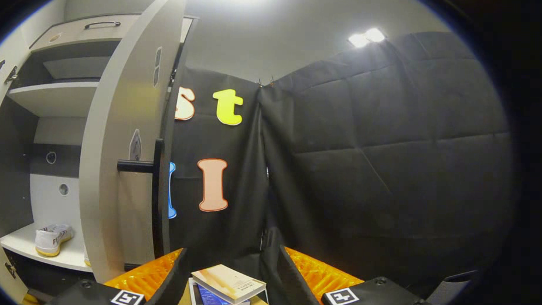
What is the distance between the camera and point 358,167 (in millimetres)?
662

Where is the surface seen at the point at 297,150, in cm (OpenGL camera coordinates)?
(13.4, 1.5, -92.1)

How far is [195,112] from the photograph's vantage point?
3.300ft

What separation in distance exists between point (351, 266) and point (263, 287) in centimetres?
36.9

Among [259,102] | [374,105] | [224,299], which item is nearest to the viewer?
[224,299]

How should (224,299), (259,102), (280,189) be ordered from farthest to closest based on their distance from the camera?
(259,102) > (280,189) > (224,299)

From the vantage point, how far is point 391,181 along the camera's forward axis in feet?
1.790

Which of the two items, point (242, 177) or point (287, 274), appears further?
point (242, 177)

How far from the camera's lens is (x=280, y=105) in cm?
110.0

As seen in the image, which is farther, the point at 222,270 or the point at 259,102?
the point at 259,102

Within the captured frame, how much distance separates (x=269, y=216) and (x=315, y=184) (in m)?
0.436

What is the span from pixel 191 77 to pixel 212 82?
0.147m

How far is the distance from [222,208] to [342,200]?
0.660 metres

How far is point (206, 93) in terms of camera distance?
1.078 meters

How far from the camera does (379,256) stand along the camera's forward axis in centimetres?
49.7

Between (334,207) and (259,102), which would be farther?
(259,102)

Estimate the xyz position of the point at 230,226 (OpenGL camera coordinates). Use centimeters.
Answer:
(-22.7, -49.9, -100.8)

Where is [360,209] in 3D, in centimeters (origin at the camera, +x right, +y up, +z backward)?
(34.7, -22.6, -61.8)

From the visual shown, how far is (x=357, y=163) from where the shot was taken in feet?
2.190

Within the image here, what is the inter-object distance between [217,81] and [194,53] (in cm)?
28.6

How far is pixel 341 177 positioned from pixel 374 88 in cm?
43.5

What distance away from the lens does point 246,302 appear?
1.587 ft

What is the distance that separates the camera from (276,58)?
128.7cm
